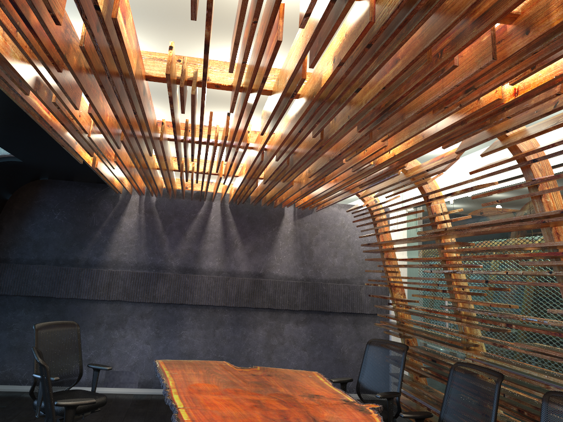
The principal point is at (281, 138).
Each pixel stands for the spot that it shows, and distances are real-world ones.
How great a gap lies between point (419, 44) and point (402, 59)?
20 centimetres

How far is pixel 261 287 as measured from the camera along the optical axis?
25.7ft

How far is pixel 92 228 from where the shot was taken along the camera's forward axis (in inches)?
300

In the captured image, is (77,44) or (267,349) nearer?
(77,44)

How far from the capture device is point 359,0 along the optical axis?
2.22 metres

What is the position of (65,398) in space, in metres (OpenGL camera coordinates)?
(-2.07, -2.48, -4.61)

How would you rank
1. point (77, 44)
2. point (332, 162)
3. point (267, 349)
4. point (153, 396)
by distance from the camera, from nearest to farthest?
point (77, 44) → point (332, 162) → point (153, 396) → point (267, 349)

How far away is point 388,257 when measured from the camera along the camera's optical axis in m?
6.12

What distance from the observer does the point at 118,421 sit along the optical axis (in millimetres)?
5827

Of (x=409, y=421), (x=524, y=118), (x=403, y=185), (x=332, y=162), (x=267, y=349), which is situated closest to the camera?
(x=524, y=118)

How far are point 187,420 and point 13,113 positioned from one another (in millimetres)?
2847

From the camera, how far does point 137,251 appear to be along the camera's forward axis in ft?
25.1

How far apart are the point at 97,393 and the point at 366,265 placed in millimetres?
4776

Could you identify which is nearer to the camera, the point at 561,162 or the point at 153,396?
the point at 561,162

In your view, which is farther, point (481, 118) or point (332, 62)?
point (481, 118)

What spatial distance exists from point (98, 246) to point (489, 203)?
19.5ft

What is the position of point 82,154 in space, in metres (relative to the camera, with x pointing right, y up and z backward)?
(-2.15, -0.17, -5.22)

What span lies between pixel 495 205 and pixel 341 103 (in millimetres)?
3826

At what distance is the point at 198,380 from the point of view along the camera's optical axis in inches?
181

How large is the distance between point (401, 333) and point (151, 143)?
4.17 m

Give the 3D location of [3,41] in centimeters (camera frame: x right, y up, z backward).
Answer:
(-153, 53, -264)

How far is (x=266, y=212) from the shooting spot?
8.17 metres

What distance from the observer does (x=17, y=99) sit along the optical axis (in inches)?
136
